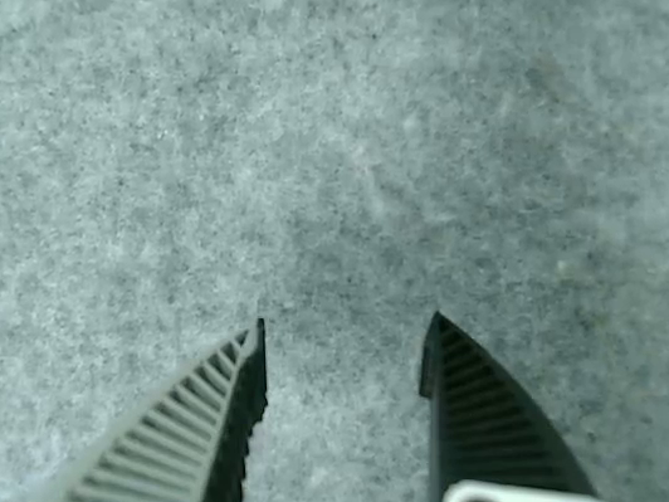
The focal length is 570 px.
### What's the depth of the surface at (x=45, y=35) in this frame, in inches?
Maybe 5.4 in.

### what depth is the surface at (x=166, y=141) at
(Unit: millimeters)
136 mm or so.

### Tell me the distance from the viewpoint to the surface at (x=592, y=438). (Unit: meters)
Maybe 0.134 m.

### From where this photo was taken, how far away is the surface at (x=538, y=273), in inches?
Around 5.2 in.

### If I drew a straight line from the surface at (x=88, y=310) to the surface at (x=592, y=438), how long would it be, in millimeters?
approx 124 mm

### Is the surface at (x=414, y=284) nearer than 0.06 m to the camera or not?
no

